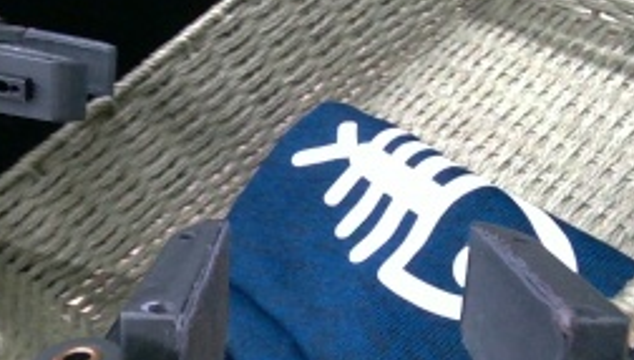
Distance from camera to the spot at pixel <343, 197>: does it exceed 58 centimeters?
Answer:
No.
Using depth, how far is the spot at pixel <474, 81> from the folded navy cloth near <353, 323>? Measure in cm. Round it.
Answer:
20
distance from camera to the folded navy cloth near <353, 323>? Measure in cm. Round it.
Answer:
23
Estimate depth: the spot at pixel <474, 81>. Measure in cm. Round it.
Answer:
37
